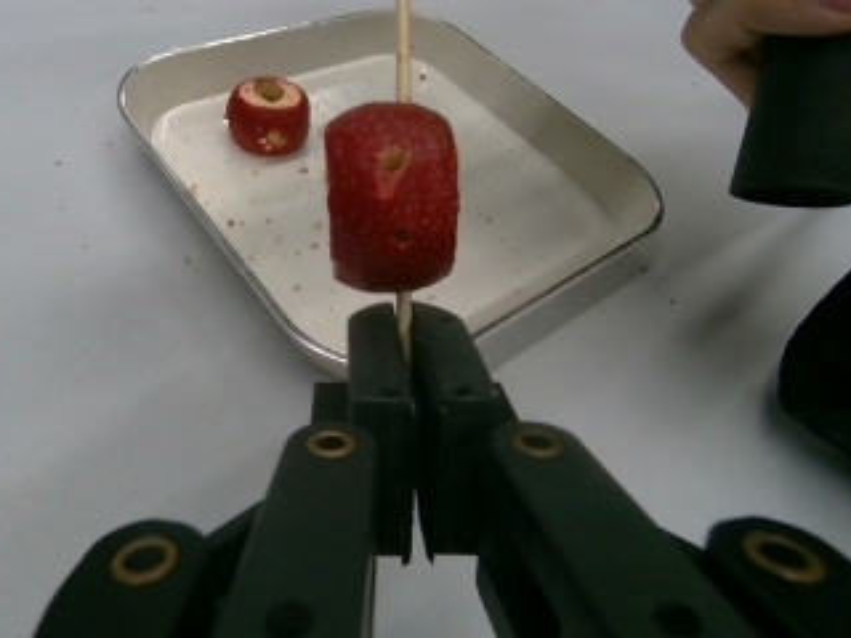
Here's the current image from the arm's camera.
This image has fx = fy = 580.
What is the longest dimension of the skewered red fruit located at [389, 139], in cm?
I'd put the skewered red fruit located at [389, 139] at 2.7 cm.
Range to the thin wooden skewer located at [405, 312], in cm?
That's 9.4 cm.
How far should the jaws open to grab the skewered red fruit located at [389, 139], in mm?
Maybe 18 mm.
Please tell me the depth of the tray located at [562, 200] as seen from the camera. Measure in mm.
Somewhere near 215 mm.
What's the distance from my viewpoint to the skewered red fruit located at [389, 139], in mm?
Roughly 81 mm from the viewpoint.
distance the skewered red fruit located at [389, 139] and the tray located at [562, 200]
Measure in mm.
Around 155 mm, point to point.
